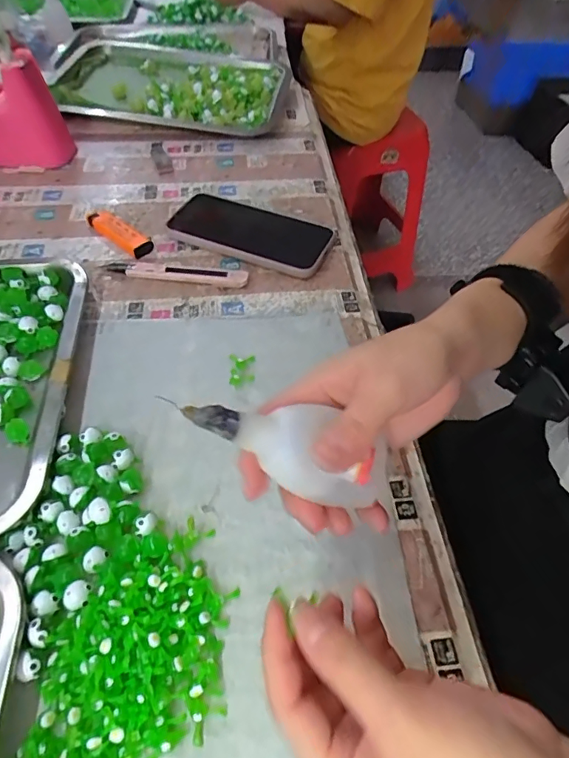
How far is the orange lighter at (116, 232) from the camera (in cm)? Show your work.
Opposite edges: (90, 214), (150, 253)
True size parallel to the image plane ≈ 7.1 cm
Size in the image = √((150 − 90)² + (253 − 214)²) = 72 px
Focal length ≈ 480 px
Depth = focal length × true size / size in the image = 480 × 7.1 / 72 = 47.3 cm
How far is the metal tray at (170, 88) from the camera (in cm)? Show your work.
Opposite edges: (56, 72), (283, 103)
True size parallel to the image plane ≈ 30.9 cm
Size in the image = √((283 − 56)² + (103 − 72)²) = 229 px
Depth = focal length × true size / size in the image = 480 × 30.9 / 229 = 64.8 cm
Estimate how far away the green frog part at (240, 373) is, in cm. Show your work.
Opposite edges: (236, 355), (236, 388)
True size parallel to the image plane ≈ 2.6 cm
Size in the image = 388 − 355 = 33 px
Depth = focal length × true size / size in the image = 480 × 2.6 / 33 = 37.8 cm
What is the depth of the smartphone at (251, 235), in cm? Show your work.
Opposite edges: (174, 213), (326, 256)
True size parallel to the image plane ≈ 15.8 cm
Size in the image = √((326 − 174)² + (256 − 213)²) = 158 px
Depth = focal length × true size / size in the image = 480 × 15.8 / 158 = 48.0 cm
